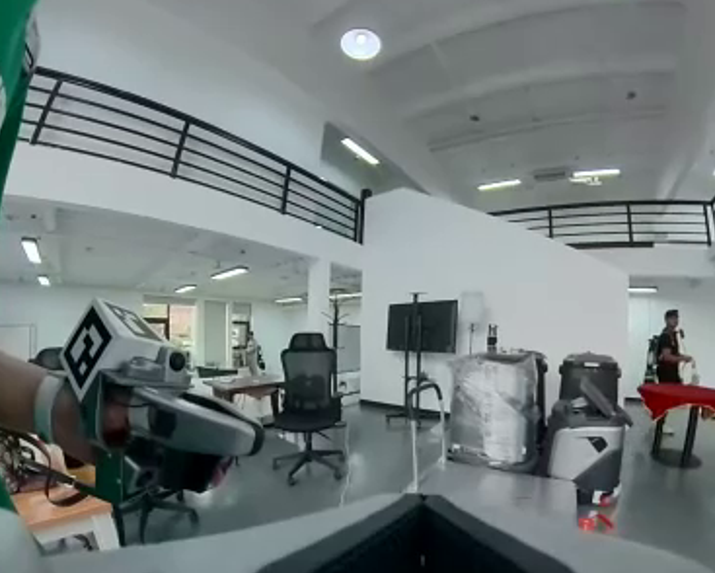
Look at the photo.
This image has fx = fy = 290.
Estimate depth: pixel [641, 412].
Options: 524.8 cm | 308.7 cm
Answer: 308.7 cm
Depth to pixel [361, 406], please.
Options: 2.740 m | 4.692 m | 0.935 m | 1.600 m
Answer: 4.692 m
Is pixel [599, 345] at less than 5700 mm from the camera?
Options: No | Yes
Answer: Yes
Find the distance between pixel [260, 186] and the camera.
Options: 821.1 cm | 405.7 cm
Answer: 405.7 cm
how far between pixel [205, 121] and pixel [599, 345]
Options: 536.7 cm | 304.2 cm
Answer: 536.7 cm
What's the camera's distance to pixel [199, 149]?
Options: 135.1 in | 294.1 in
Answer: 135.1 in
